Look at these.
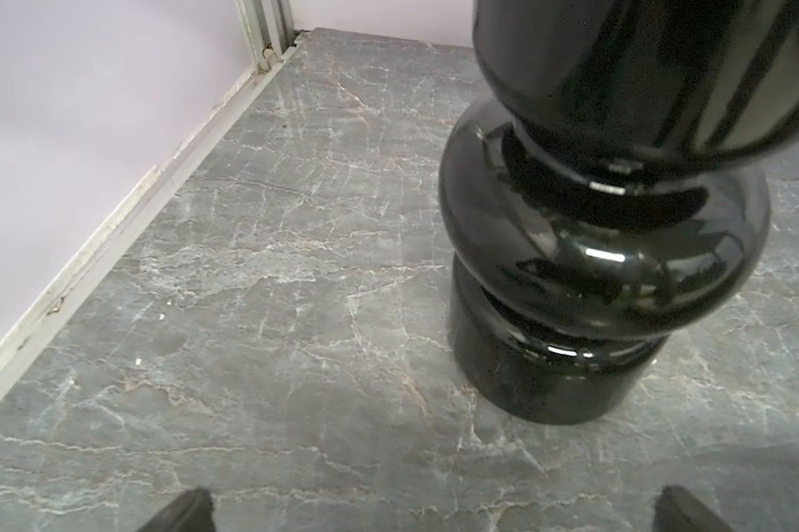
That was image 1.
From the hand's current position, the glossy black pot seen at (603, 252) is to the right.
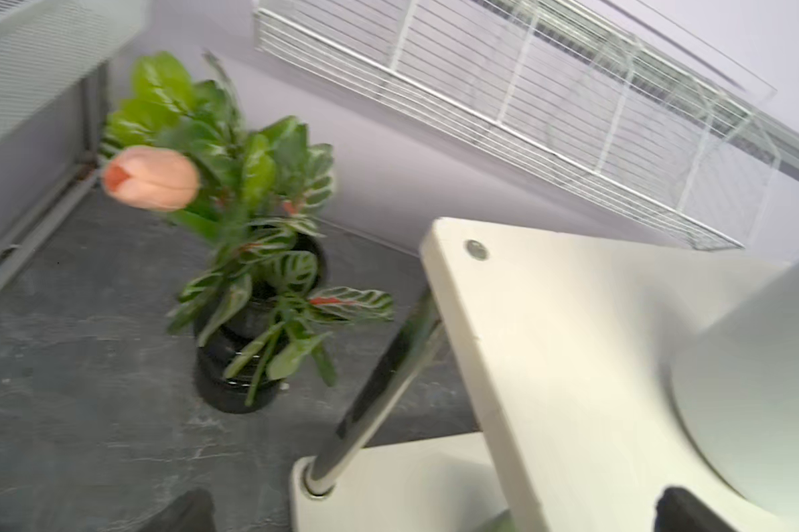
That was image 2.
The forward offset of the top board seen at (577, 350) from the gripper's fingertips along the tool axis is 9.5 cm.
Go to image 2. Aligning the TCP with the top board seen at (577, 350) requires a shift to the right.
